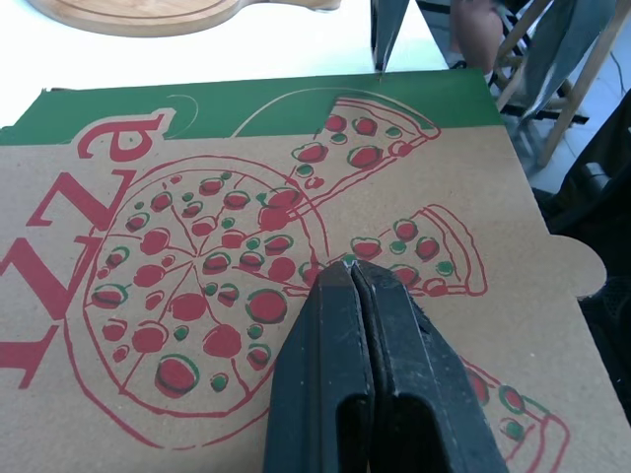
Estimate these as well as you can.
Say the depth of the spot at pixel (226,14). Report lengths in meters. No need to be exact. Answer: 0.31 m.
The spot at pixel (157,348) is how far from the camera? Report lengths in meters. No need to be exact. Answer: 0.10 m.
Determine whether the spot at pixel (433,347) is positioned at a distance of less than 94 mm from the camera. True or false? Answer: True.
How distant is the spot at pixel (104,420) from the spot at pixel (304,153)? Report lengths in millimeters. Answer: 96 mm.
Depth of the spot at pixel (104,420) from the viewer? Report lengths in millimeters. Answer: 85 mm.
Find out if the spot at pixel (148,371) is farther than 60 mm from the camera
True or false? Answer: True.
